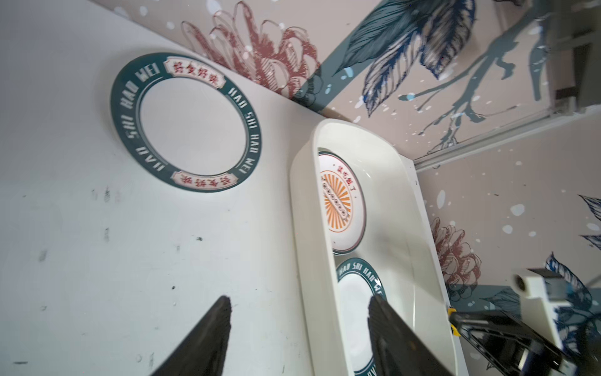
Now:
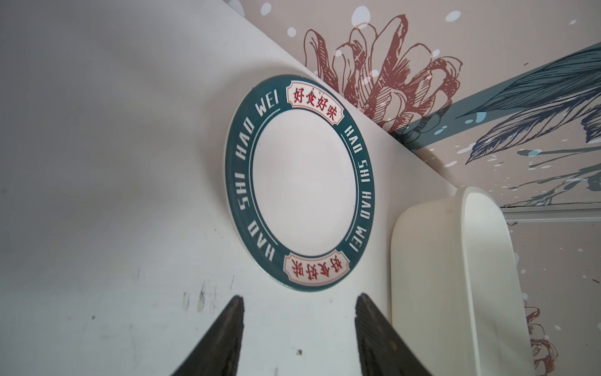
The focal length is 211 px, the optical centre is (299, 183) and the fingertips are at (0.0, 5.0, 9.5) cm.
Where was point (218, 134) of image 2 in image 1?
[104, 92]
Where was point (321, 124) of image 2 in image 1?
[206, 88]
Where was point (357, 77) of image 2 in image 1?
[238, 53]
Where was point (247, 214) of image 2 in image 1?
[136, 141]
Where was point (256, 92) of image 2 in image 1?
[134, 64]
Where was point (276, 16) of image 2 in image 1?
[154, 15]
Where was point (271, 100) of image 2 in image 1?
[151, 70]
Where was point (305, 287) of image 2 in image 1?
[190, 189]
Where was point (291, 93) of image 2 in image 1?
[170, 66]
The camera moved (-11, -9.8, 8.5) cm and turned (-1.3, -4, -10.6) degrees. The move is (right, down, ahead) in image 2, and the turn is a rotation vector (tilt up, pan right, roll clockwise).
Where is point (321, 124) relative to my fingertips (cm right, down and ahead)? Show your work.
In image 1: (206, 88)
Lens distortion: small
Without the rotation = (206, 88) rotated by (1.3, 4, 10.6) degrees = (241, 71)
Shift in x = 241 - 321 = -80 px
Pixels from centre = 241 - 299 = -58 px
Depth = (focal length * move right - pixels from centre * move ahead) / shift = (211 * (-11) - (-58) * 8.5) / (-80) = (-2321 - (-493)) / (-80) = -1828 / (-80) = 22.9 cm
Right of the camera ~ 2.5 cm
Down from the camera ~ -6.0 cm
Offset = (right, down, depth) - fingertips = (2.5, -6.0, 22.9) - (0.0, 5.0, 9.5) = (2.5, -11.0, 13.4) cm
Between the fingers? no
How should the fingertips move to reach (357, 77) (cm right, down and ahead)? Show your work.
In image 1: (238, 53)
Lens distortion: small
Without the rotation = (238, 53) rotated by (1.3, 4, 10.6) degrees = (278, 40)
Shift in x = 278 - 357 = -79 px
Pixels from centre = 278 - 299 = -21 px
Depth = (focal length * move right - pixels from centre * move ahead) / shift = (211 * (-11) - (-21) * 8.5) / (-79) = (-2321 - (-178.5)) / (-79) = -2142.5 / (-79) = 27.1 cm
Right of the camera ~ 7.5 cm
Down from the camera ~ -12.8 cm
Offset = (right, down, depth) - fingertips = (7.5, -12.8, 27.1) - (0.0, 5.0, 9.5) = (7.5, -17.8, 17.6) cm
Between the fingers? no
